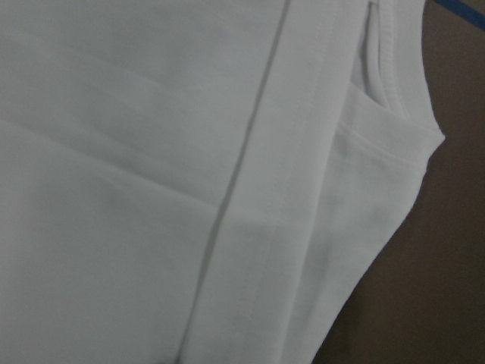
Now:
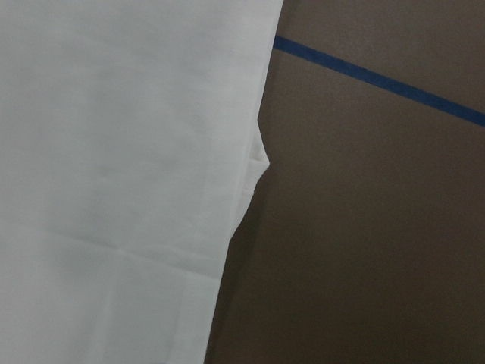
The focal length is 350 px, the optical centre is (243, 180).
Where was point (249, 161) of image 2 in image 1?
[421, 132]
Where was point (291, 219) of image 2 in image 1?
[460, 208]
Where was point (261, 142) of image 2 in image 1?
[431, 110]
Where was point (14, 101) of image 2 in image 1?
[143, 14]
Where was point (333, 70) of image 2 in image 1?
out of view
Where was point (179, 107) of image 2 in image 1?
[342, 53]
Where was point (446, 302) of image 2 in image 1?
out of view
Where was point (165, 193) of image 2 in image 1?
[325, 159]
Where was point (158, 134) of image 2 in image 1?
[319, 83]
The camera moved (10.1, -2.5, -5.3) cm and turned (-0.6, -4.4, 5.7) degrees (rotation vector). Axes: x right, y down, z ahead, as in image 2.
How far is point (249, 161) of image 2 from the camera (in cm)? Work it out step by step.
Match in image 1: (421, 132)
Lens distortion: small
Without the rotation = (421, 132) rotated by (0.6, 4.4, -5.7) degrees = (450, 106)
Shift in x = 450 − 249 = 201 px
Pixels from centre = 450 − 243 = 207 px
Depth = (focal length × move right − pixels from centre × move ahead) / shift = (350 × 10.1 − 207 × (-5.3)) / 201 = (3535 − (-1097.1)) / 201 = 4632.1 / 201 = 23.0 cm
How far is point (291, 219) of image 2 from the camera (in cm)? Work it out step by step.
Match in image 1: (460, 208)
Lens distortion: small
Without the rotation = (460, 208) rotated by (0.6, 4.4, -5.7) degrees = (501, 182)
Shift in x = 501 − 291 = 210 px
Pixels from centre = 501 − 243 = 258 px
Depth = (focal length × move right − pixels from centre × move ahead) / shift = (350 × 10.1 − 258 × (-5.3)) / 210 = (3535 − (-1367.4)) / 210 = 4902.4 / 210 = 23.3 cm
